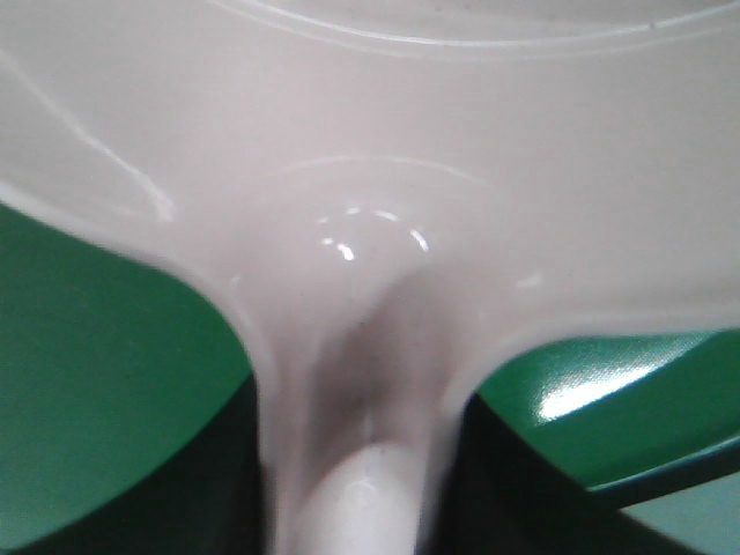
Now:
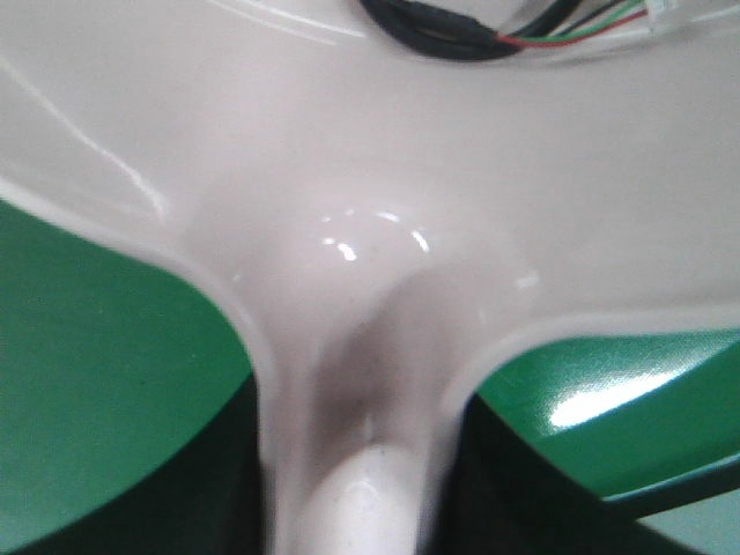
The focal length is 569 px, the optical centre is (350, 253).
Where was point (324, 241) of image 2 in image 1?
[323, 241]
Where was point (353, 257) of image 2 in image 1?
[352, 257]
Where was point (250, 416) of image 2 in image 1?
on the gripper
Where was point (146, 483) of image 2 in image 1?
on the gripper
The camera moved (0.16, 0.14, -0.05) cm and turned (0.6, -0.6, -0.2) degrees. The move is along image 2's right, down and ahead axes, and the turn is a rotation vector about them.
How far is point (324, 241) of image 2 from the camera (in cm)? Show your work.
Same point in image 1: (323, 241)
Lens distortion: small
Corrected for the turn = (323, 241) rotated by (-0.6, 0.6, 0.2) degrees = (329, 247)
Disparity in y = 247 − 241 = 6 px, too small to triangulate
Estimated depth ≈ 12.9 cm
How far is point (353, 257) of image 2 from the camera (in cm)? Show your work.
Same point in image 1: (352, 257)
Lens distortion: small
Corrected for the turn = (352, 257) rotated by (-0.6, 0.6, 0.2) degrees = (358, 263)
Disparity in y = 263 − 257 = 6 px, too small to triangulate
Estimated depth ≈ 12.8 cm
